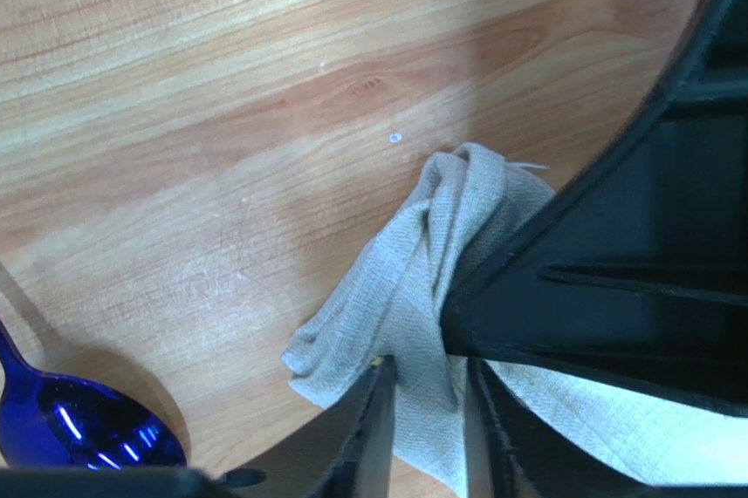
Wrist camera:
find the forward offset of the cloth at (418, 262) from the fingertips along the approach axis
about 0.025 metres
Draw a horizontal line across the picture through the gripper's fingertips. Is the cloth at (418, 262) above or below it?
above
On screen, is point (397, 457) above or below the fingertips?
below
